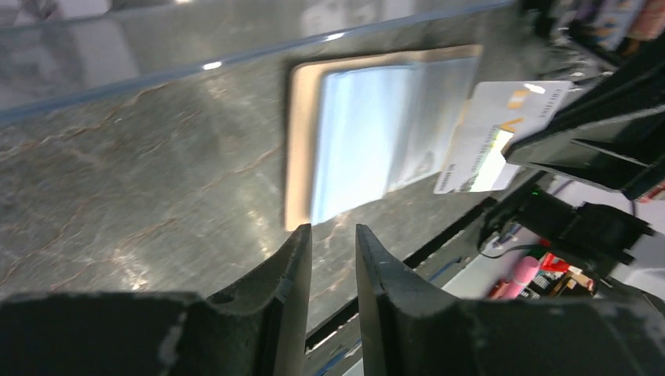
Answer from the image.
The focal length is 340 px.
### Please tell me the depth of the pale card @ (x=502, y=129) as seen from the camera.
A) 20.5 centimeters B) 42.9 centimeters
A

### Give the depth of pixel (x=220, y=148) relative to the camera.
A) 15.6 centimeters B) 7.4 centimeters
A

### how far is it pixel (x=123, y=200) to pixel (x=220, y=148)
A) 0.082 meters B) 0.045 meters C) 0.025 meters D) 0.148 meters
B

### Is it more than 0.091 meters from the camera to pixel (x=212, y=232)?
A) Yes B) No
A

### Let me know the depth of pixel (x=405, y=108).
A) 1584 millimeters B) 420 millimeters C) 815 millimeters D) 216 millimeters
D

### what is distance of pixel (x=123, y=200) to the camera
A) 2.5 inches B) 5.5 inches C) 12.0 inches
B

